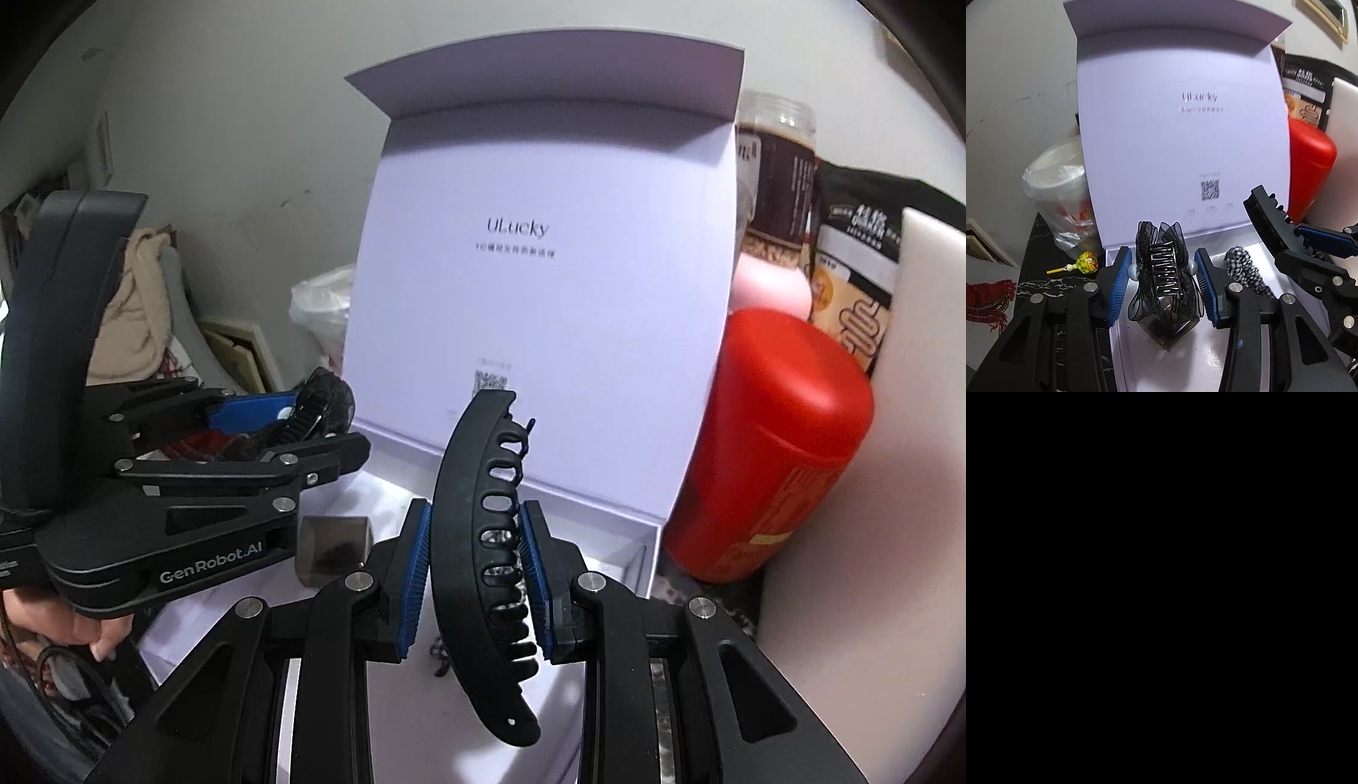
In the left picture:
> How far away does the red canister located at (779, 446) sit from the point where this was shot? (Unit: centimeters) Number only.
11.9
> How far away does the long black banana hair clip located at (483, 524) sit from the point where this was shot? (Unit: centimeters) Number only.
11.1
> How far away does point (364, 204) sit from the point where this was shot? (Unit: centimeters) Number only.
42.1
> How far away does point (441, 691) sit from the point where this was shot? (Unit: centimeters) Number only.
16.1
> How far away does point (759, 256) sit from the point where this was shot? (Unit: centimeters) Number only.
17.1
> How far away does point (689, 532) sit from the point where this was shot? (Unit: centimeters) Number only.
18.5
